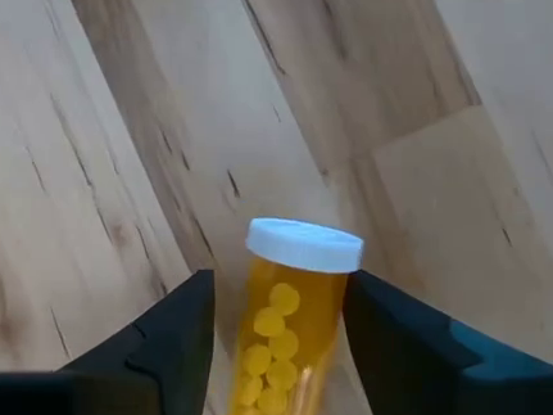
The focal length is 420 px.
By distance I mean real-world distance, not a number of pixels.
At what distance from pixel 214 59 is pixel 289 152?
0.032 m

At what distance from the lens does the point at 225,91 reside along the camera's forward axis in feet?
0.368

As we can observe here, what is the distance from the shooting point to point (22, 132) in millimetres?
118

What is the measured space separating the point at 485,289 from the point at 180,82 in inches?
3.80

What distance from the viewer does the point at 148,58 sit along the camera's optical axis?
0.114 metres

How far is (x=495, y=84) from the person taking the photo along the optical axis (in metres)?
0.106

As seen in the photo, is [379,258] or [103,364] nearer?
[103,364]

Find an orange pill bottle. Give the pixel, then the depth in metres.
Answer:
(279,328), 0.093 metres

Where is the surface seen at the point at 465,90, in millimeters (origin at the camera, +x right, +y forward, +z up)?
(47, 107, 29)

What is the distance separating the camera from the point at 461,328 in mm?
74

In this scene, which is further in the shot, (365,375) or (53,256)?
(53,256)

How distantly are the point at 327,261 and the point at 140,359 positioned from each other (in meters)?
0.043

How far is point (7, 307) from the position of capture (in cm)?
12.0

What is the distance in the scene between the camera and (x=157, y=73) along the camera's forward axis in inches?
4.47

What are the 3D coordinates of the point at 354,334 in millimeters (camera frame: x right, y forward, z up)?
(18, 97, -30)

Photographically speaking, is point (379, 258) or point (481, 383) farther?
point (379, 258)

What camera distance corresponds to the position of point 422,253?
109mm
